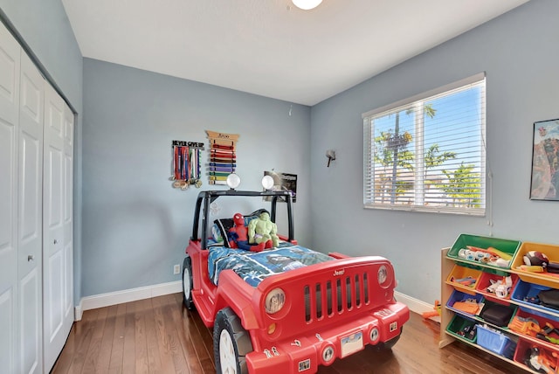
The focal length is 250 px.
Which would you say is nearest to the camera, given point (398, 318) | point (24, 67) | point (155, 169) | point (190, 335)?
point (24, 67)

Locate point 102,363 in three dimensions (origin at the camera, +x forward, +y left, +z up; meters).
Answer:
(1.88, 1.34, -1.34)

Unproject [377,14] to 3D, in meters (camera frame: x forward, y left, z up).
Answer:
(2.02, -0.80, 1.41)

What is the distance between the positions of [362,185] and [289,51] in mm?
1855

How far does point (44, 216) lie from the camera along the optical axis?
1690 millimetres

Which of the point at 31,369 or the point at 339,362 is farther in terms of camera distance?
the point at 339,362

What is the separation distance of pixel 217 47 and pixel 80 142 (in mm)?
1748

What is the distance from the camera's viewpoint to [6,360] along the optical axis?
1196 millimetres

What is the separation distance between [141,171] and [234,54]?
1.75m

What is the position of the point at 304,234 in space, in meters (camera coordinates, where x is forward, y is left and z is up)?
(4.15, -0.42, -0.80)

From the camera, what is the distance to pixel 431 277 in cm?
250

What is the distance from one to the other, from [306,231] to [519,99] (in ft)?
9.87

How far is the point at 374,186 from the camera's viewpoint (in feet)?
10.4

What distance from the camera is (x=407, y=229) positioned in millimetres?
2734

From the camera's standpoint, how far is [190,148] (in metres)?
3.24

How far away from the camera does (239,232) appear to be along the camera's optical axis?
2.85 metres

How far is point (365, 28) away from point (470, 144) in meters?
1.42

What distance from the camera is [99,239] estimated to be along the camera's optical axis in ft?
9.13

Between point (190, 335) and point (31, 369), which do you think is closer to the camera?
point (31, 369)

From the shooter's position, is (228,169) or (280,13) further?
(228,169)

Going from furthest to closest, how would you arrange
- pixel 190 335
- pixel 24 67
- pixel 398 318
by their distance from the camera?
1. pixel 190 335
2. pixel 398 318
3. pixel 24 67

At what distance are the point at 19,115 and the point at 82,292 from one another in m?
2.21

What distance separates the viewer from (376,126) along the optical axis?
3152 millimetres
